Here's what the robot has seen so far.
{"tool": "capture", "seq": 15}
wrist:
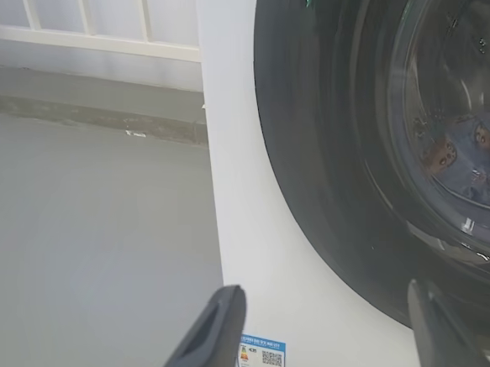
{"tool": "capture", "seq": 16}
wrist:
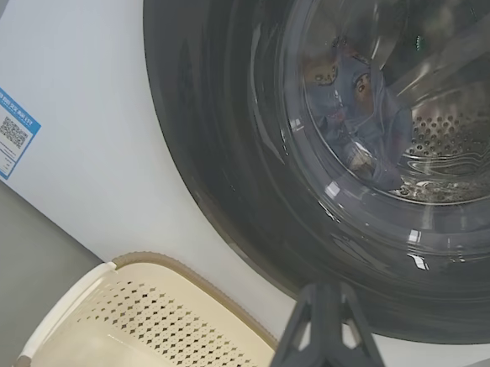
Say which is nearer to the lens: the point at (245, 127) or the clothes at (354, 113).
The point at (245, 127)
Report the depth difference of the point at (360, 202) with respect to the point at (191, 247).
-7.0 cm
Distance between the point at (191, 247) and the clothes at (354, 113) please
23.7 cm
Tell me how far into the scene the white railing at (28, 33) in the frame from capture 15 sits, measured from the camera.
129.2 cm
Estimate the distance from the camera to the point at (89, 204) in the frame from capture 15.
104.8 cm
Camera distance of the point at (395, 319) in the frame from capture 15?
36.7 cm
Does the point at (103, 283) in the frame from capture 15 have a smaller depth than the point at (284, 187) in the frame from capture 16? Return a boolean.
False
